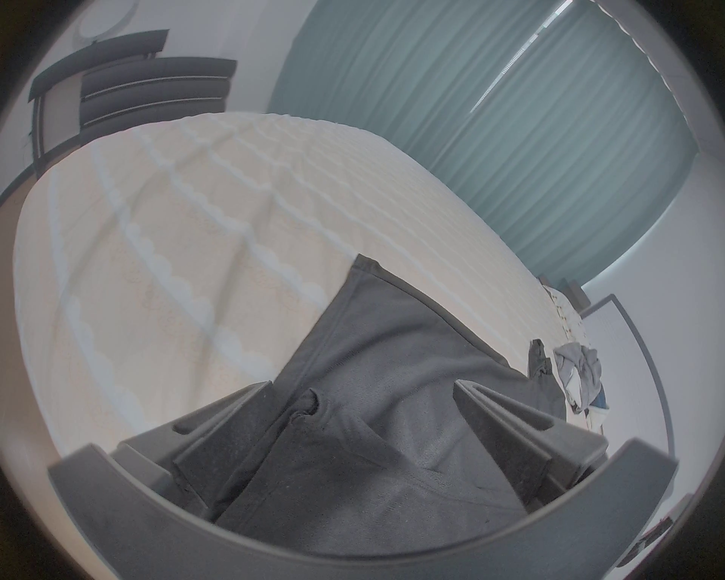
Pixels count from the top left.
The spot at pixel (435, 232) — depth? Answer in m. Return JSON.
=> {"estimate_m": 0.412}
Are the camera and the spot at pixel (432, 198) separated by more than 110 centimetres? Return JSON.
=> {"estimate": false}
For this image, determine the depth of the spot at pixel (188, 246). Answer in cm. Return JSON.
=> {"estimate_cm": 12.9}
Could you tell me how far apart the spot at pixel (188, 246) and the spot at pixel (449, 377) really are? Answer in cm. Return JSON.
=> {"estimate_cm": 27.3}
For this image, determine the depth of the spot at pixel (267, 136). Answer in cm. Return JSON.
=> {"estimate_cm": 31.0}
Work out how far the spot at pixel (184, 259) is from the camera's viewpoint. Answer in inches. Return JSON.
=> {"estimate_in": 4.8}
